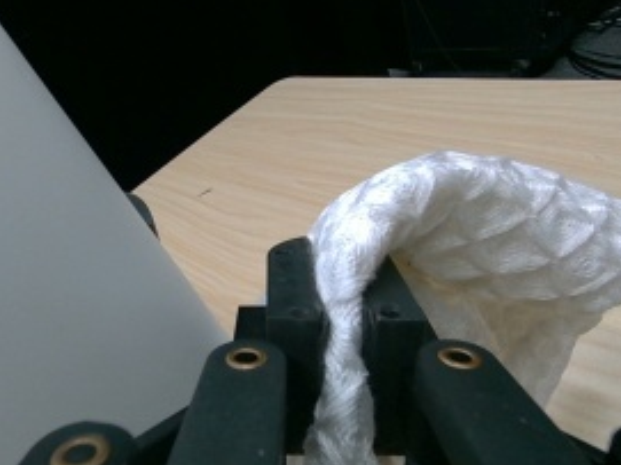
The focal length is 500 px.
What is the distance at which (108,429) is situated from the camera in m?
0.058

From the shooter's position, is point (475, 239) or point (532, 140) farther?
point (532, 140)

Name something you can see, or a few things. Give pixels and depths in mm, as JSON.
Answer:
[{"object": "white woven cloth", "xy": [482, 237], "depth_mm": 102}]

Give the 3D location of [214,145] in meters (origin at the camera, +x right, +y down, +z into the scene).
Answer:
(-0.109, -0.097, 0.555)

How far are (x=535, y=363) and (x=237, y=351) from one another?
3.71 inches

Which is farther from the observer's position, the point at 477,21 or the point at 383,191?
the point at 477,21

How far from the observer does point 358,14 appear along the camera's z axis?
143.6 centimetres

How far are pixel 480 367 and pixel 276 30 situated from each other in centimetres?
137.2

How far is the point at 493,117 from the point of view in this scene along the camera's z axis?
0.408 metres

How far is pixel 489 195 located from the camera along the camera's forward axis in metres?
0.099

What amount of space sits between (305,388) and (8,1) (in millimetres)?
1024

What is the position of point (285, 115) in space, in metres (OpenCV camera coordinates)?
(-0.029, -0.128, 0.549)

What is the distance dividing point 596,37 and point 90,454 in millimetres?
1952

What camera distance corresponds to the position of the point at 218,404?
60mm

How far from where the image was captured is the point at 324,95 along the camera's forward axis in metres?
0.557

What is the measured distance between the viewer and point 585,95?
1.280 feet

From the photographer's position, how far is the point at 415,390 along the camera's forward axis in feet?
0.235
